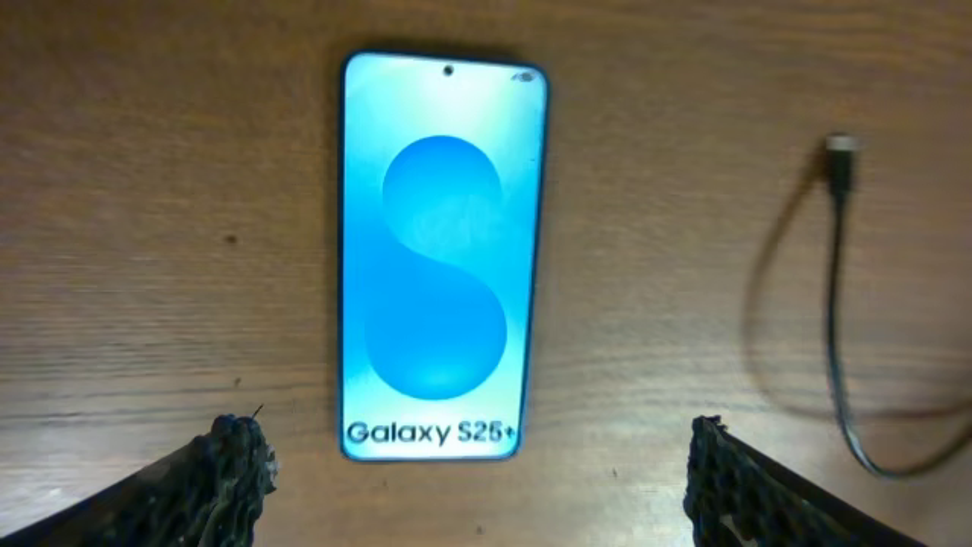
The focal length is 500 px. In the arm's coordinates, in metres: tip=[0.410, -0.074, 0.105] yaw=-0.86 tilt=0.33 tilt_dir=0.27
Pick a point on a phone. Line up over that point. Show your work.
Phone: pixel (444, 116)
Going straight down, the gripper lands at: (447, 320)
Error right in the image ≈ -0.001 m
Error up in the image ≈ 0.077 m
Image right, in the arm's axes = (cos(yaw), sin(yaw)) = (cos(-0.86), sin(-0.86)) = (0.652, -0.758)
Image up, in the arm's axes = (-sin(yaw), cos(yaw)) = (0.758, 0.652)
Move = error right × image right + error up × image up = -0.001 × (0.652, -0.758) + 0.077 × (0.758, 0.652) = (0.058, 0.051) m
New position = tip + move = (0.410, -0.074) + (0.058, 0.051) = (0.468, -0.023) m
Length of the move = √(0.058² + 0.051²) = 0.077 m
Lined up already (within 0.02 m)? 0.077 ≥ 0.02, so no
